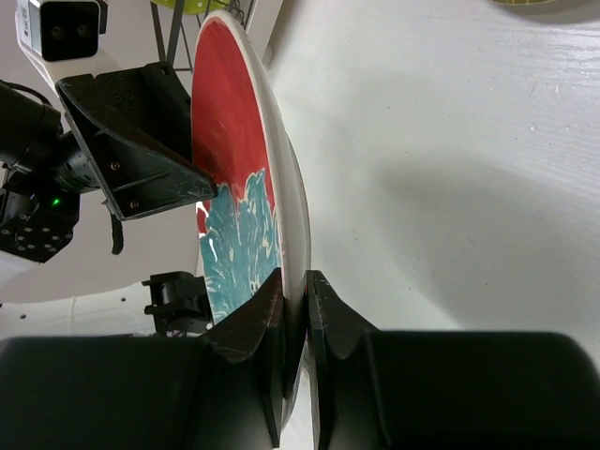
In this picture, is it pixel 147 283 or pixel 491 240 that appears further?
pixel 147 283

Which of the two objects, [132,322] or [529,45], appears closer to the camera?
[529,45]

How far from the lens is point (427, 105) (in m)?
0.272

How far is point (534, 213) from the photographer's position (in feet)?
0.669

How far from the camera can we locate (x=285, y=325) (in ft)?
0.363

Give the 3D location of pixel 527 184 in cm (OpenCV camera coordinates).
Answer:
(13.1, -2.2, 20.8)

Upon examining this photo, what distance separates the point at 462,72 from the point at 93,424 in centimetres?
27.7

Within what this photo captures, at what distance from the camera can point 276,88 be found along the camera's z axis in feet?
1.661

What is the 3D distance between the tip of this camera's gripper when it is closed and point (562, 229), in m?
0.147

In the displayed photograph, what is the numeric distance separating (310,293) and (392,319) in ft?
0.698

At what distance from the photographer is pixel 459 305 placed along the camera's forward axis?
0.811 feet

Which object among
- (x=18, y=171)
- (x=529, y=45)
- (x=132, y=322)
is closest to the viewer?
(x=529, y=45)

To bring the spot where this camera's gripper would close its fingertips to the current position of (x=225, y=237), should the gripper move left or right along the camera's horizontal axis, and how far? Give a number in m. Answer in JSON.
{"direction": "left", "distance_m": 0.049}

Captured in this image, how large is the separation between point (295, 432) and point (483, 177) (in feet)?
1.252

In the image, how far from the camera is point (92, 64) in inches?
10.46

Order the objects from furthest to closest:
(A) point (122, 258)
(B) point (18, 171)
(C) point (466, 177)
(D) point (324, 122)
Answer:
1. (A) point (122, 258)
2. (D) point (324, 122)
3. (B) point (18, 171)
4. (C) point (466, 177)

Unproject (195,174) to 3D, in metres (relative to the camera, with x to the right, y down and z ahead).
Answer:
(-0.064, -0.031, 0.234)

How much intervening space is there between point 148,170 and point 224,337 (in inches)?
7.99

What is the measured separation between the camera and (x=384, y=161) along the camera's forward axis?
31.3 centimetres

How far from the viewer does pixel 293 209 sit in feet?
0.388

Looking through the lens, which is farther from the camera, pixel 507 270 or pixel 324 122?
pixel 324 122

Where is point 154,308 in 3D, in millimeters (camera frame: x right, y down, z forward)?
(-200, 120, 516)

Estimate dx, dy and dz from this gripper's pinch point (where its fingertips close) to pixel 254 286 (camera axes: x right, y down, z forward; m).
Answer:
(-0.024, 0.015, 0.059)

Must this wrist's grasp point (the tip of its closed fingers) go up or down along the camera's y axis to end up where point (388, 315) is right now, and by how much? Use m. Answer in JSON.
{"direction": "down", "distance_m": 0.056}

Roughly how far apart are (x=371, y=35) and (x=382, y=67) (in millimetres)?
38

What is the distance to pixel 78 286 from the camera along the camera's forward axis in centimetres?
78.9

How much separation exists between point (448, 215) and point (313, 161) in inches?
7.65
